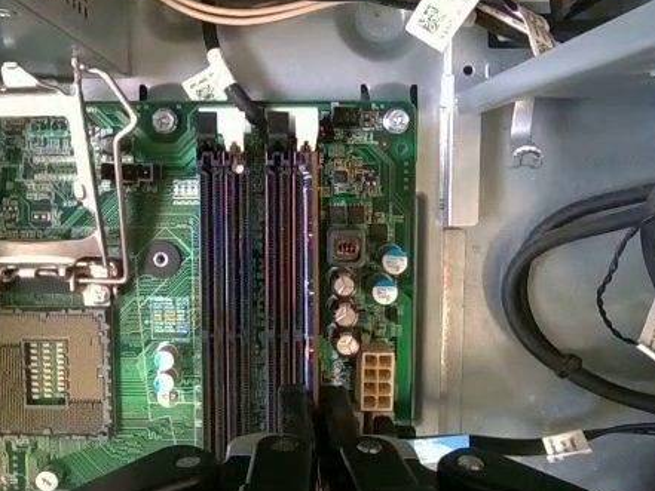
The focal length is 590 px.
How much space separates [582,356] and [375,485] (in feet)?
0.455

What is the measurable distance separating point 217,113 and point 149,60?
44mm

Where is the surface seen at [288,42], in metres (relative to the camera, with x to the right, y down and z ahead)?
(-0.013, -0.066, 0.188)

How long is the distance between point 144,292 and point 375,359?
7.5 cm

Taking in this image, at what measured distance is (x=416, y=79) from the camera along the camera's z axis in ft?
0.635

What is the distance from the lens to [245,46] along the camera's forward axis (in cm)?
18.7

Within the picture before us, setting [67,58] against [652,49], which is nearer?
[652,49]

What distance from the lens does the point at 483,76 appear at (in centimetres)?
19.0

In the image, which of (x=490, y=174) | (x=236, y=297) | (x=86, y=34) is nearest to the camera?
(x=86, y=34)

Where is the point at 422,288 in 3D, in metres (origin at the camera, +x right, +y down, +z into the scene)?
(0.032, 0.014, 0.202)

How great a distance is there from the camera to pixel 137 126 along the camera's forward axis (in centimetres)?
17.8

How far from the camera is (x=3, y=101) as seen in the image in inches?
5.91

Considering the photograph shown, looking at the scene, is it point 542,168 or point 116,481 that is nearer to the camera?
point 116,481

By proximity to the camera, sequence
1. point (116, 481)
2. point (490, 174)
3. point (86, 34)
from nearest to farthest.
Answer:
point (116, 481), point (86, 34), point (490, 174)

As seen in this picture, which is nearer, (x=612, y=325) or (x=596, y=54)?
(x=596, y=54)

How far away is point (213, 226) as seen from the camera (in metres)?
0.173

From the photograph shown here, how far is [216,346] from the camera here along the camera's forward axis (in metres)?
0.177

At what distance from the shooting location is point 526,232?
0.679 feet

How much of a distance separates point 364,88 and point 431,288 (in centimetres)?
7.1

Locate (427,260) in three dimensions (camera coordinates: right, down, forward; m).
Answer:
(0.033, 0.005, 0.201)

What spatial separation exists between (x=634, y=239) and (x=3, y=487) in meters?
0.228

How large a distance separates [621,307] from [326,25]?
13.9 cm

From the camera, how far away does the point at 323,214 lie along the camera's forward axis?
182mm
